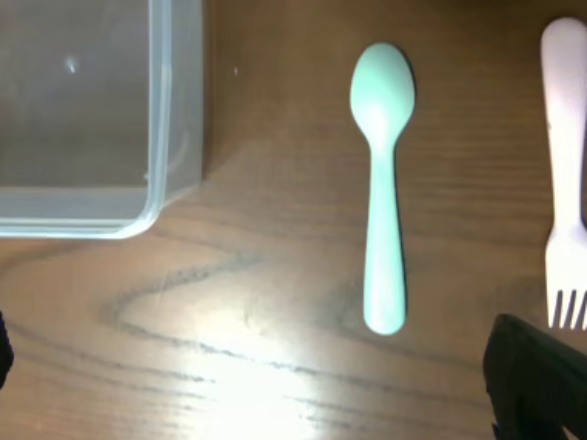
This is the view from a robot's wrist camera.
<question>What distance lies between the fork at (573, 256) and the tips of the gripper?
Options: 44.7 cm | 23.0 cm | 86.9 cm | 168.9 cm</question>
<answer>23.0 cm</answer>
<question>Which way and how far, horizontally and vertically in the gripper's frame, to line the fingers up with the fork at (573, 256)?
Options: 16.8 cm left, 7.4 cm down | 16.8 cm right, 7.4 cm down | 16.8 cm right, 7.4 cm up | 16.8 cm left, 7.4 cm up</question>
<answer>16.8 cm right, 7.4 cm down</answer>
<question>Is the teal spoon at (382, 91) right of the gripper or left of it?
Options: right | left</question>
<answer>right</answer>
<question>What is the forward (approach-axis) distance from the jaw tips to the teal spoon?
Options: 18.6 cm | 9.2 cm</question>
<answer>18.6 cm</answer>
